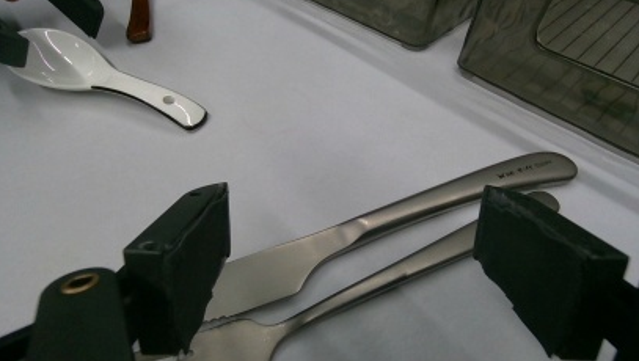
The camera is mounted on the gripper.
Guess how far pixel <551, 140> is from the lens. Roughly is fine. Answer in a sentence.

I'd say 17 cm.

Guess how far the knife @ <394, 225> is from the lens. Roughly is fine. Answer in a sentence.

I'd say 14 cm.

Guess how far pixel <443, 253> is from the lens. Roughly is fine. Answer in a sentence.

I'd say 13 cm.

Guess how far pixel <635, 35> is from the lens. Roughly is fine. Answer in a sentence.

I'd say 14 cm.

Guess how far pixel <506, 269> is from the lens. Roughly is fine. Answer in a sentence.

I'd say 8 cm.

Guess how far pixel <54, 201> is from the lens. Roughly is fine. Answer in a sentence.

I'd say 16 cm.

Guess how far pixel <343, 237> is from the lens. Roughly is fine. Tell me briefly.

Around 14 cm.

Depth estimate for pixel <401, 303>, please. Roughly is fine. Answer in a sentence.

It's about 12 cm away.

